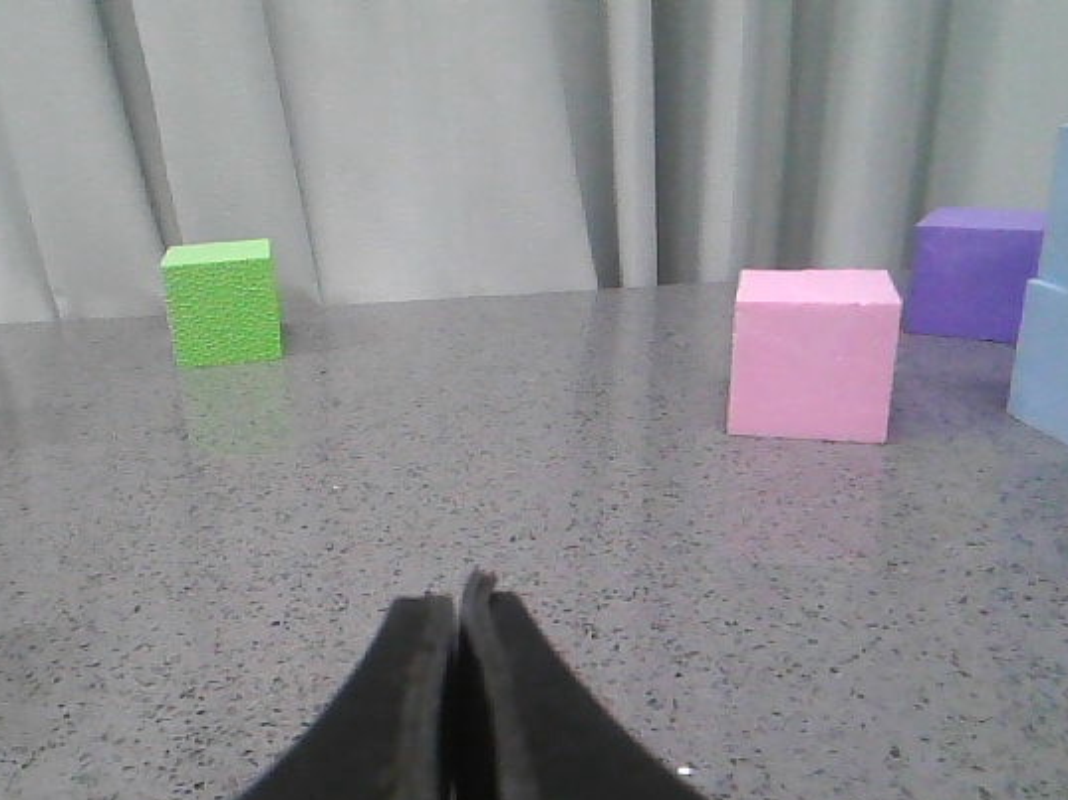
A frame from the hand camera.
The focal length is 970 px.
what is distance of the green cube @ [221, 282] to the camera
(Unit: mm)
Answer: about 547 mm
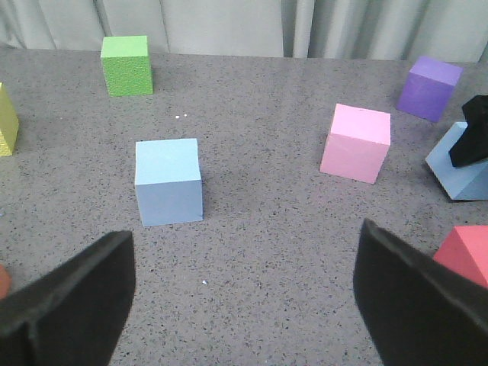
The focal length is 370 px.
what is distance of the green cube @ [126, 62] to the camera
(Unit: mm)
Answer: about 503 mm
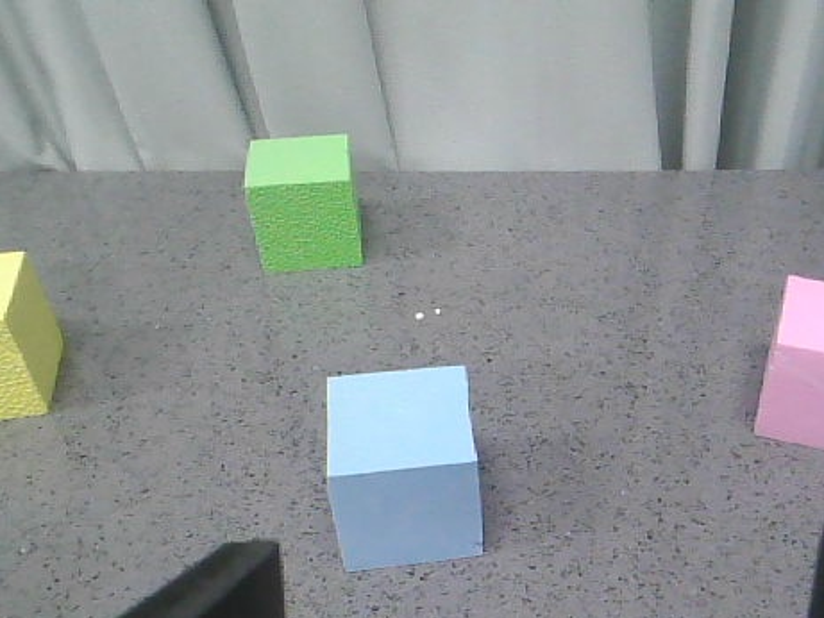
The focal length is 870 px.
what is distance of the green cube to the camera
(Unit: mm)
Answer: about 516 mm
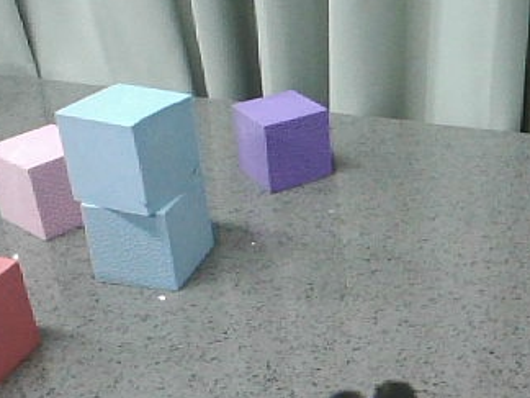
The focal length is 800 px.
what is distance of the purple cube @ [280, 128] to the camera
(Unit: mm)
Answer: about 640 mm
